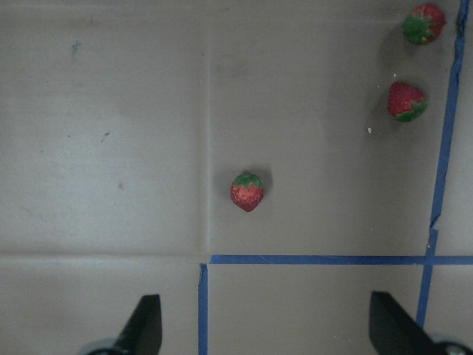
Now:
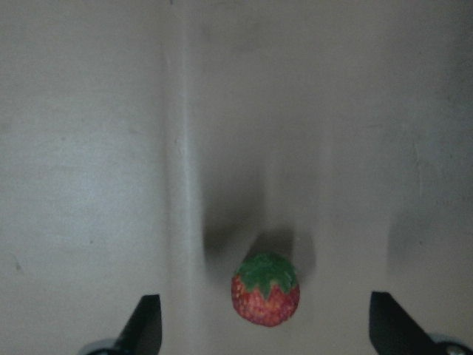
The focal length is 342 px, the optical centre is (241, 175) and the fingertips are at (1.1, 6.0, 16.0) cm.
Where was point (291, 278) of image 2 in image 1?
[259, 182]
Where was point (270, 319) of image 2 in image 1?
[249, 201]
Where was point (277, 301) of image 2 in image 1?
[252, 191]
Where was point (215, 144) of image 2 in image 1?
[222, 121]
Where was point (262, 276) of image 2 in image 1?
[245, 180]
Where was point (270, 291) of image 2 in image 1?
[248, 187]
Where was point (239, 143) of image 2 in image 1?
[234, 120]
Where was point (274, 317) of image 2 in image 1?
[251, 199]
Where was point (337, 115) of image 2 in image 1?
[281, 106]
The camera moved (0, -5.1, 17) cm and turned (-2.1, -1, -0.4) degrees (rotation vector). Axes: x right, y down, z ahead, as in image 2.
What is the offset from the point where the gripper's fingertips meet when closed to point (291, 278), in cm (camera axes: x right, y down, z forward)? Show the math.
Same point in image 1: (259, 182)
Lens distortion: small
Without the rotation = (259, 182) rotated by (2.1, 1, 0.4) degrees = (265, 170)
Parallax in y = 170 - 278 = -108 px
Pixels from centre = 170 - 175 = -5 px
Depth = (focal length × move down - pixels from centre × move ahead) / parallax = (342 × (-5.1) - (-5) × 17) / (-108) = (-1744.2 - (-85)) / (-108) = -1659.2 / (-108) = 15.4 cm
Right of the camera = (x - centre x) × depth / focal length = (291 - 241) × 15.4 / 342 = 2.3 cm
Down from the camera = (y - centre y) × depth / focal length = (278 - 175) × 15.4 / 342 = 4.6 cm
From the fingertips = (right, down, depth) - fingertips = (2.3, 4.6, 15.4) - (1.1, 6.0, 16.0) = (1.2, -1.4, -0.6) cm
Between the fingers? maybe
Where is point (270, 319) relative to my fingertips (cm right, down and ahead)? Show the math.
Same point in image 1: (249, 201)
Lens distortion: small
Without the rotation = (249, 201) rotated by (2.1, 1, 0.4) degrees = (255, 189)
Parallax in y = 189 - 319 = -130 px
Pixels from centre = 189 - 175 = 14 px
Depth = (focal length × move down - pixels from centre × move ahead) / parallax = (342 × (-5.1) - 14 × 17) / (-130) = (-1744.2 - 238) / (-130) = -1982.2 / (-130) = 15.2 cm
Right of the camera = (x - centre x) × depth / focal length = (270 - 241) × 15.2 / 342 = 1.3 cm
Down from the camera = (y - centre y) × depth / focal length = (319 - 175) × 15.2 / 342 = 6.4 cm
From the fingertips = (right, down, depth) - fingertips = (1.3, 6.4, 15.2) - (1.1, 6.0, 16.0) = (0.2, 0.4, -0.8) cm
Between the fingers? yes
